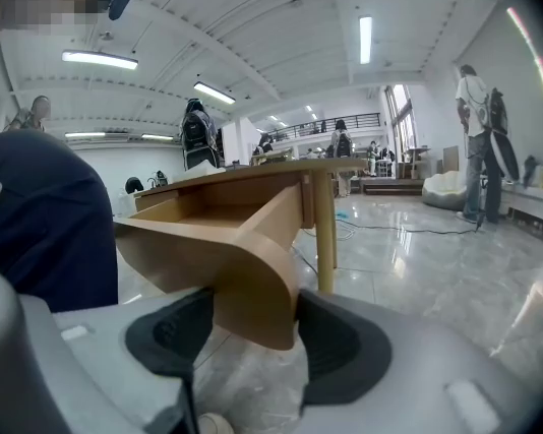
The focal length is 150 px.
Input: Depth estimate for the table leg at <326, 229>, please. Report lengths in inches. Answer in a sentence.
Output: Seen from the camera, the table leg at <326, 229> lies at a depth of 12.6 inches.
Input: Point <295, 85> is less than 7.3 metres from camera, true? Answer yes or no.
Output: Yes
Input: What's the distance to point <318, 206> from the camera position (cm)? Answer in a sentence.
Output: The z-distance from the camera to point <318, 206> is 30.9 centimetres.
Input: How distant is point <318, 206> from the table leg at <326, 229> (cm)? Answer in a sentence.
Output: The distance of the table leg at <326, 229> from point <318, 206> is about 5.2 centimetres.
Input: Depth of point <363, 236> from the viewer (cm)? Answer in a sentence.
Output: Point <363, 236> has a depth from the camera of 105.2 centimetres.
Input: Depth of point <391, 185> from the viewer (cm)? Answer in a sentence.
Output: Measured from the camera, point <391, 185> is 295.4 centimetres away.
